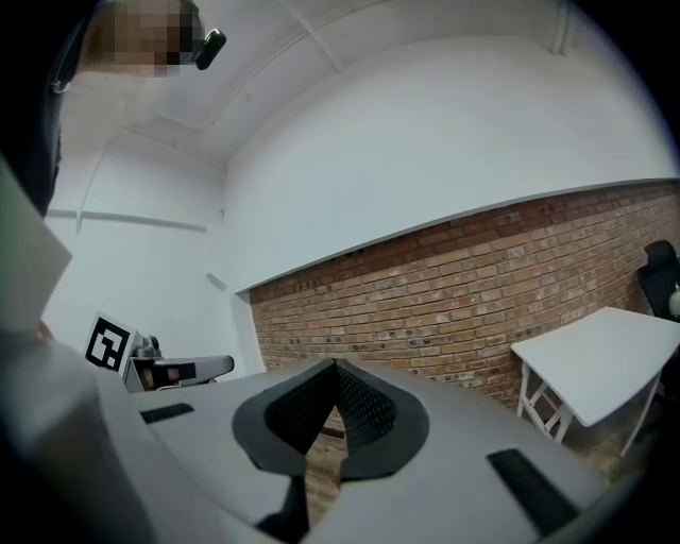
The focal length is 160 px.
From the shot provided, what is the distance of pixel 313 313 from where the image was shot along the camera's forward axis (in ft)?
3.58

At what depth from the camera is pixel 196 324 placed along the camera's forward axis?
1044 mm

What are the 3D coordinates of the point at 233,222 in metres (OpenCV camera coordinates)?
(-1.020, -0.513, 1.345)

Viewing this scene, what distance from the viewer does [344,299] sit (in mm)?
986

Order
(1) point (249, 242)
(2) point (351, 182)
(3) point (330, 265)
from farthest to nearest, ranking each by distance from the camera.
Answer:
(1) point (249, 242)
(3) point (330, 265)
(2) point (351, 182)

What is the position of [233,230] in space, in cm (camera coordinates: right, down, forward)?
(-100.6, -43.6, 133.7)

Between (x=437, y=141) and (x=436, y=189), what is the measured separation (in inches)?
10.78

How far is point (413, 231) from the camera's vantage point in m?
0.73

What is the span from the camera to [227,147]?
1.36m

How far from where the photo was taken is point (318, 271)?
1.08 metres

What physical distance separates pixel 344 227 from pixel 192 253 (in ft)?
4.59

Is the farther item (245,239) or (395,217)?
(245,239)

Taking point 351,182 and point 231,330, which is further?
point 231,330

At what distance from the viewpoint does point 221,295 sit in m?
1.28

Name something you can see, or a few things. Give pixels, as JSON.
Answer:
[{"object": "table", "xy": [600, 360]}]

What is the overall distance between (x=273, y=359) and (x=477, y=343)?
4.967 feet

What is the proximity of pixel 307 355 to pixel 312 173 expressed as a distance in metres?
1.26

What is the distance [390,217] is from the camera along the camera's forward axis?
70.9cm
